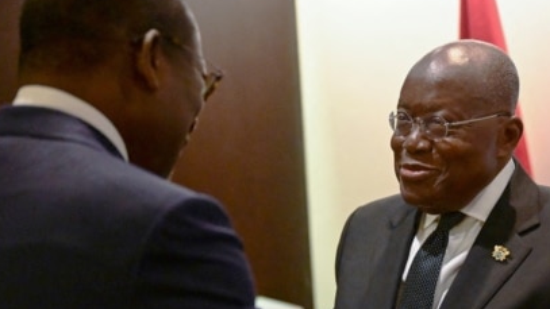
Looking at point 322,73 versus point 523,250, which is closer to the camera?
point 523,250

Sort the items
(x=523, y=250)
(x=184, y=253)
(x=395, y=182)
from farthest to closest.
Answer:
(x=395, y=182) → (x=523, y=250) → (x=184, y=253)

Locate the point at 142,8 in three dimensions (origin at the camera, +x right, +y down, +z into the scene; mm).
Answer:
(-167, -184, 1196)

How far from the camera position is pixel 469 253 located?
1.91m

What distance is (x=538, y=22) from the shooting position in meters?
3.51

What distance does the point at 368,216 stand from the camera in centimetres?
220

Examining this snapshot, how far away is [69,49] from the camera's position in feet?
3.91

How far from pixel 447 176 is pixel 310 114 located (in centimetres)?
260

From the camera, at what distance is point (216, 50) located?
14.3 ft

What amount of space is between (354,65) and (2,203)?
3.26 m

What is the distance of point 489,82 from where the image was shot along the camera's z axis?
1999 millimetres

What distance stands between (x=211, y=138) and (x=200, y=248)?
130 inches

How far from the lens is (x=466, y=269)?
188cm

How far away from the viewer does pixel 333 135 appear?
441 cm

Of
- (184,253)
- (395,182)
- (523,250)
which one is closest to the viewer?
(184,253)

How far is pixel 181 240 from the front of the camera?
42.3 inches

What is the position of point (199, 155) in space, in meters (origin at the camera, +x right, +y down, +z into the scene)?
(-0.35, 0.01, 4.34)

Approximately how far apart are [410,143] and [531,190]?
28cm

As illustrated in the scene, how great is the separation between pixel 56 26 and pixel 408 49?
302 centimetres

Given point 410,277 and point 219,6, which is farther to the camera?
point 219,6

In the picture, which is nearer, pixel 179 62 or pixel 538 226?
pixel 179 62

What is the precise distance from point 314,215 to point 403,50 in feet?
3.20

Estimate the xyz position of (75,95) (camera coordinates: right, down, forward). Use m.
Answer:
(-0.25, -0.07, 1.20)
